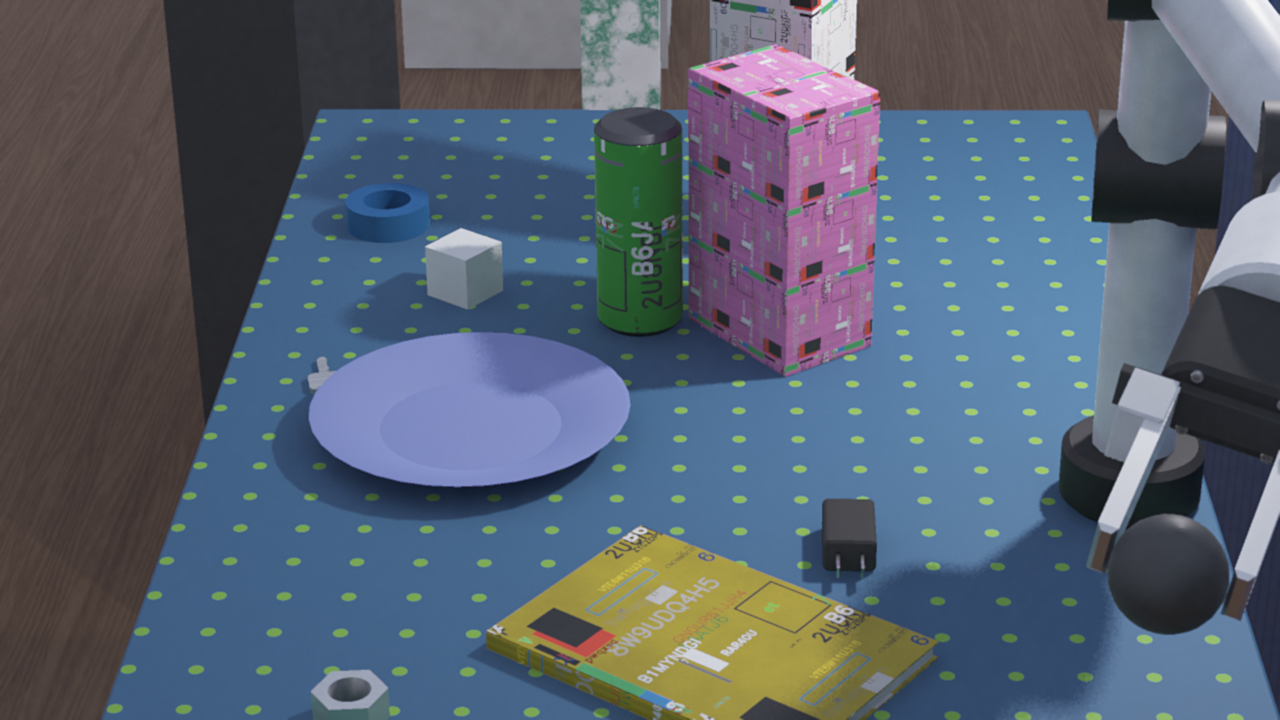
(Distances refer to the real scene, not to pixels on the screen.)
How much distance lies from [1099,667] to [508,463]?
0.362m

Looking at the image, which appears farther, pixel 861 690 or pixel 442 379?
pixel 442 379

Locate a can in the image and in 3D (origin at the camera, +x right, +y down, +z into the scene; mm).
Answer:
(639, 221), at (0, -83, 1595)

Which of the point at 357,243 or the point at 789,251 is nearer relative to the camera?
the point at 789,251

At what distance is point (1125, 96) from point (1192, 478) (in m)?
0.222

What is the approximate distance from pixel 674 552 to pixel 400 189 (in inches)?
19.18

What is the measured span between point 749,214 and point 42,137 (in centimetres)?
295.7

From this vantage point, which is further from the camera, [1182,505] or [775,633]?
[1182,505]

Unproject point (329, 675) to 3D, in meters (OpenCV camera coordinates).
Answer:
(-0.150, 0.153, 1.284)

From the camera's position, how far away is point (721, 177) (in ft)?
5.192

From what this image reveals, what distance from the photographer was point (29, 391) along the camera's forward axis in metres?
3.547

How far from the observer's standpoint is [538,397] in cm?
155.9

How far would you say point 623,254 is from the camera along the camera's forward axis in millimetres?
1607

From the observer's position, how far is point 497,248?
1.678 metres

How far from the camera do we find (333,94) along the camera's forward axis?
282.6cm

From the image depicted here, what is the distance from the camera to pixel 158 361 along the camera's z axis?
3.620 m

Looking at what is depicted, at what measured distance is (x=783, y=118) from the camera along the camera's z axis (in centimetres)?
151.4

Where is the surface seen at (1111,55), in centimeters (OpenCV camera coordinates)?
(81.8, -52.8, 460.2)
